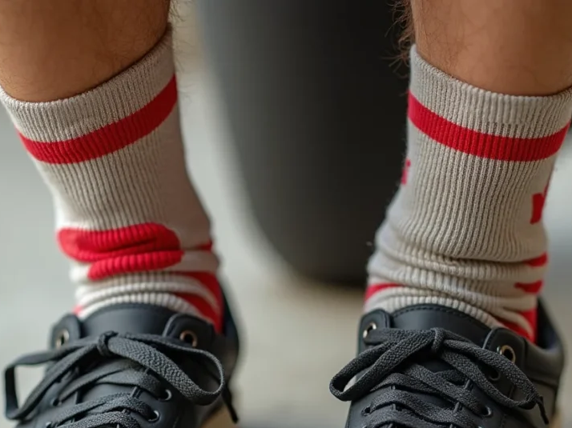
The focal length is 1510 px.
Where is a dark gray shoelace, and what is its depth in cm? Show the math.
Position in the image: (117, 373)
Edge pixels: (6, 395), (222, 366)
Span in the image = √((222 - 6)² + (395 - 366)²) = 218 px
Physical span ≈ 10.9 cm
Depth = focal length × physical span / span in the image = 1510 × 10.9 / 218 = 75.5 cm
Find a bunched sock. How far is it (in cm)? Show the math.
Position in the image: (123, 191)
Edge pixels: (89, 90), (171, 309)
Span in the image = √((171 - 89)² + (309 - 90)²) = 234 px
Physical span ≈ 12.1 cm
Depth = focal length × physical span / span in the image = 1510 × 12.1 / 234 = 78.1 cm
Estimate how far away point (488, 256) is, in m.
0.757
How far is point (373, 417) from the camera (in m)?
0.723
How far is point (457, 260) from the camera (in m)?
0.761
